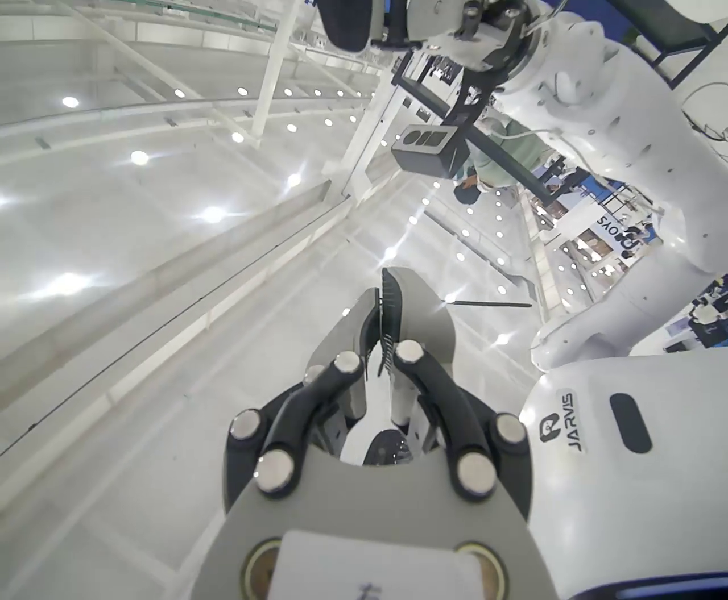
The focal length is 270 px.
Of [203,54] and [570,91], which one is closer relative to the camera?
[570,91]

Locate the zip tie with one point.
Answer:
[489,305]

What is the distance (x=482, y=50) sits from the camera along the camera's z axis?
0.20 m

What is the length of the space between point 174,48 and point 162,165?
2.32m

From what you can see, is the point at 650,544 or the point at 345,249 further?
the point at 345,249

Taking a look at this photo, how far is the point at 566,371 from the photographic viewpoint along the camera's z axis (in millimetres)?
353

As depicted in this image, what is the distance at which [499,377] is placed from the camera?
202.11 inches

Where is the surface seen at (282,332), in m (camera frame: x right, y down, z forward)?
(-1.600, 0.700, 4.708)

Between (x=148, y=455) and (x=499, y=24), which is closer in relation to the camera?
(x=499, y=24)

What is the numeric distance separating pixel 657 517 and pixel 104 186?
18.531 ft

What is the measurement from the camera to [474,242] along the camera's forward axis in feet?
21.88

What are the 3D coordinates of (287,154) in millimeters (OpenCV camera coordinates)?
(-1794, -2809, 5419)

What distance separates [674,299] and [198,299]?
5952 mm

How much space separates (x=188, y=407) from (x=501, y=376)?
5.62 m

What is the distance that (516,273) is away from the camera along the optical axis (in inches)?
263.91

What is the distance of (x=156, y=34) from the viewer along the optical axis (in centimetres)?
393.6

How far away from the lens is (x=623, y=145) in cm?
27.0

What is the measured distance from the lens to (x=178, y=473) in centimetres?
403.6
